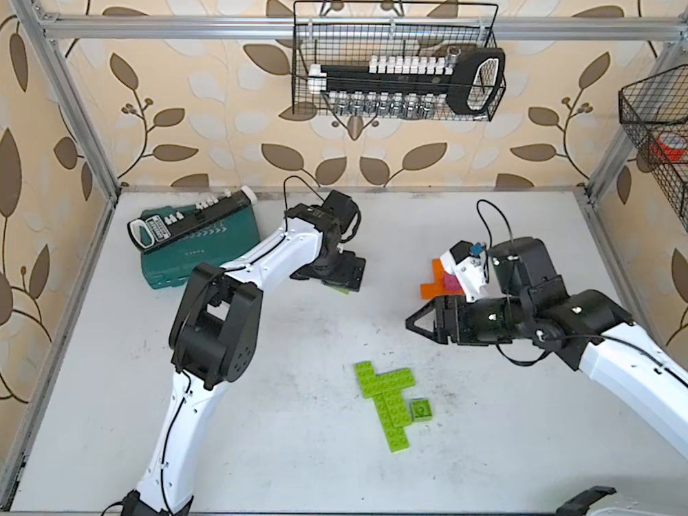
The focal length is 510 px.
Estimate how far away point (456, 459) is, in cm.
84.0
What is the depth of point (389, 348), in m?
0.97
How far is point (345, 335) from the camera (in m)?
0.98
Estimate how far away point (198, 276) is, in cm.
61.5
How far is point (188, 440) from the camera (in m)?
0.63
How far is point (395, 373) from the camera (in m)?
0.92
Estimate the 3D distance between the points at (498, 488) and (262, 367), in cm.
44.7
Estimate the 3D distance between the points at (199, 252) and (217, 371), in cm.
48.0
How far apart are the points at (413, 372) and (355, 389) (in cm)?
11.4
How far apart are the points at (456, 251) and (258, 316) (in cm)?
30.9
